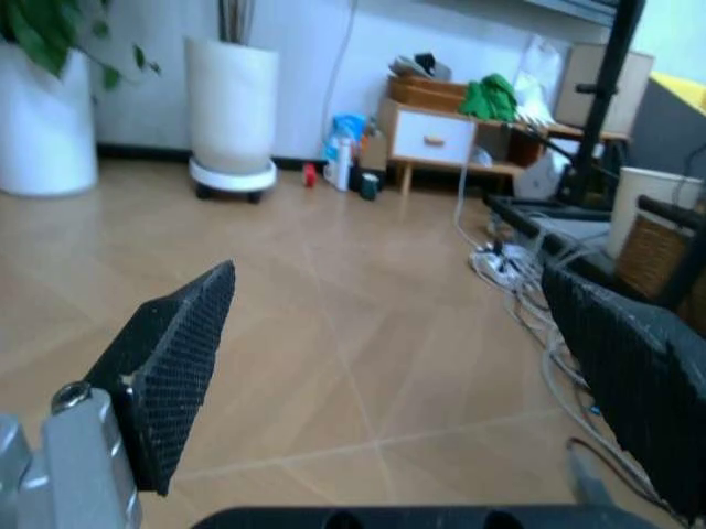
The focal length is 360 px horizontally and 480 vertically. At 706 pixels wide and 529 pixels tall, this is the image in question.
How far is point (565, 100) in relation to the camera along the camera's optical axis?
2.363 m

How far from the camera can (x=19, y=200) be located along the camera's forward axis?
1.371 meters

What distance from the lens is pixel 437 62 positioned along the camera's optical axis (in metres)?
1.968

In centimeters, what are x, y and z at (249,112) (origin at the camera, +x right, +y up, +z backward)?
(-42.1, 49.0, -151.8)

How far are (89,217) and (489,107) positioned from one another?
200.7 centimetres

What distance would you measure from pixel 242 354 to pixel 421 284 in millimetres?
685

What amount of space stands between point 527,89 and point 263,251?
1.957 m

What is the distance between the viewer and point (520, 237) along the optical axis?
5.354 feet

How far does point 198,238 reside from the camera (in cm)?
133.4

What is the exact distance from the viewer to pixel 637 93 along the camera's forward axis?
7.647 feet

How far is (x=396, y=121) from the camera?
6.272 feet

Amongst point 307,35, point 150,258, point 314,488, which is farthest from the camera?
point 307,35

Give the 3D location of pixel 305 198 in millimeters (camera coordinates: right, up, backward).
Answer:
(-223, 258, -1813)

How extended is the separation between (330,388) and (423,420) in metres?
0.224

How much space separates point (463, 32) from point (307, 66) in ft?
3.168

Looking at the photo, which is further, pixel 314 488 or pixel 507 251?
pixel 507 251

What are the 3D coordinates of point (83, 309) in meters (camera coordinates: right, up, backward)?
(-0.704, -0.083, -0.943)

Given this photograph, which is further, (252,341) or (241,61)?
(241,61)

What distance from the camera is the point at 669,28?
2349mm

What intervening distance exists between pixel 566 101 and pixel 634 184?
4.201 ft

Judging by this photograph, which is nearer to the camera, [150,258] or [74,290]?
[74,290]

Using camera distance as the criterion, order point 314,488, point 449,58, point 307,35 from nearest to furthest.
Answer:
point 314,488 → point 307,35 → point 449,58

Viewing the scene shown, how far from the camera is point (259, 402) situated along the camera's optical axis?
0.800 metres
